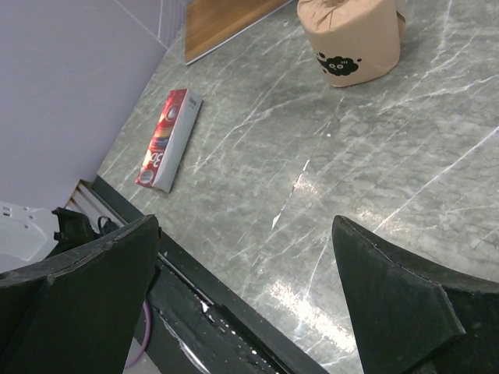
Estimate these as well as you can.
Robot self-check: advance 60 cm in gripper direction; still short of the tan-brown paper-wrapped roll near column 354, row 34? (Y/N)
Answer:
N.
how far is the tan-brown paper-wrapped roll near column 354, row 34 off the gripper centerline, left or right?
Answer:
Estimate: 11.6 cm right.
